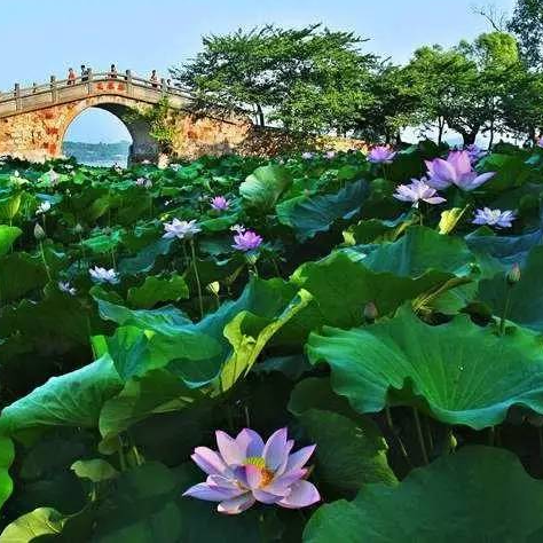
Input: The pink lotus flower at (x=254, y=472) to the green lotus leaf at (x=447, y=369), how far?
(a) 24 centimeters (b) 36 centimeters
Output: (b)
